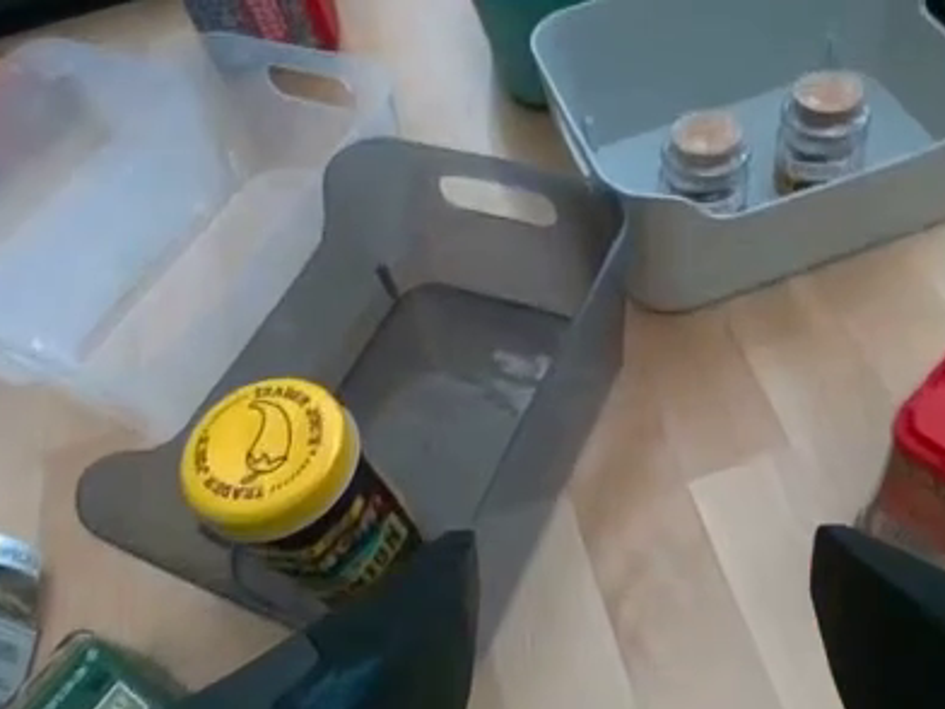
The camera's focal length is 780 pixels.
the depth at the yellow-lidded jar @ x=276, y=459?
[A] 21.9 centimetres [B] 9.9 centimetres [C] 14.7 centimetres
[A]
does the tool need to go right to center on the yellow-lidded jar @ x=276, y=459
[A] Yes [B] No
[B]
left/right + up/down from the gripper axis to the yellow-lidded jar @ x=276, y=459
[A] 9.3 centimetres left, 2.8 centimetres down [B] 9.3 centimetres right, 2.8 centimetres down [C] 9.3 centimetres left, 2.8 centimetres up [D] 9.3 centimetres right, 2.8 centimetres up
[A]
